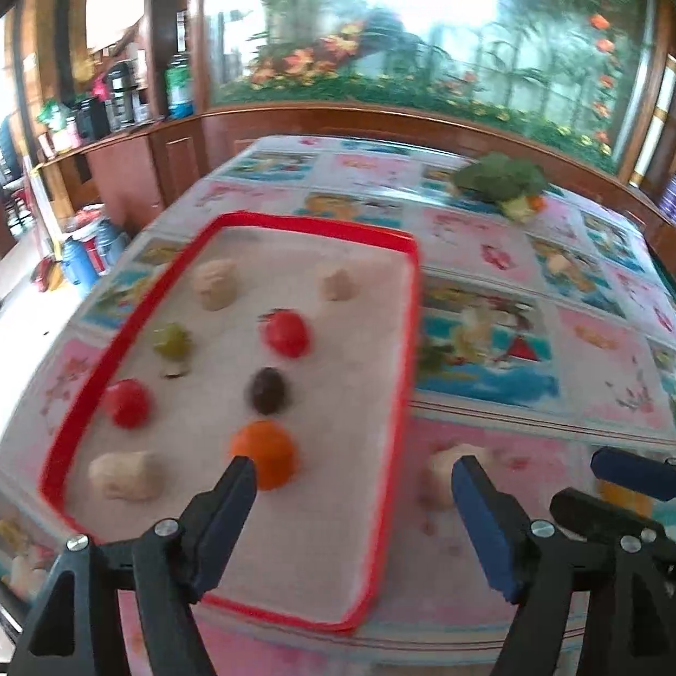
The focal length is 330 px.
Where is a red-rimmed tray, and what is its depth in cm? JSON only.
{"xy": [82, 429], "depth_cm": 16.4}
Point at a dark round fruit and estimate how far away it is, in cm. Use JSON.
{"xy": [268, 389], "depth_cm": 18.2}
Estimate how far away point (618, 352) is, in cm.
25.5
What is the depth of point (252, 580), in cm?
14.0
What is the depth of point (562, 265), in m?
0.296
